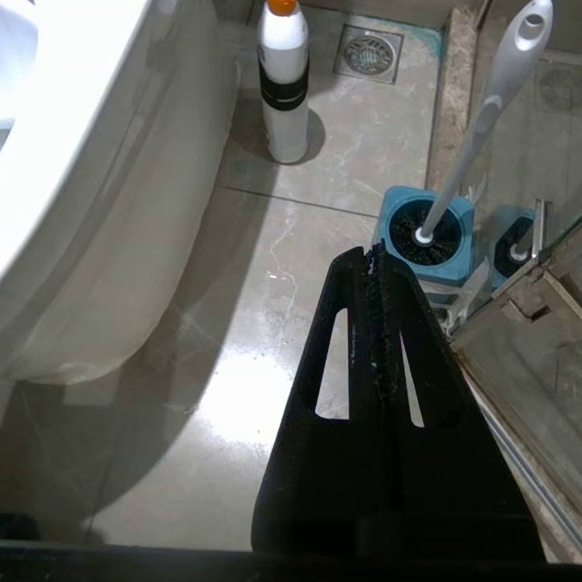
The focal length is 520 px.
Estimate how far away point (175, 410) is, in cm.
62.9
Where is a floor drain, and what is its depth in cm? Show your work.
Pixel: (370, 47)
Edge pixels: (339, 48), (397, 59)
Apparent size = √((397 - 339)² + (59 - 48)²) = 59 px
Actual size ≈ 9.1 cm
Depth = focal length · actual size / apparent size = 520 · 9.1 / 59 = 80.2 cm
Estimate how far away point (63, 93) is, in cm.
31.3
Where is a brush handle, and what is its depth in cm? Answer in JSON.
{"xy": [529, 31], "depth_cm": 30.8}
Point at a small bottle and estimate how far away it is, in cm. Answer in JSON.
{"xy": [280, 25], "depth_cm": 50.6}
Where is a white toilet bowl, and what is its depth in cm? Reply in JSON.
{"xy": [69, 160], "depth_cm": 30.1}
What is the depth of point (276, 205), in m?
0.71
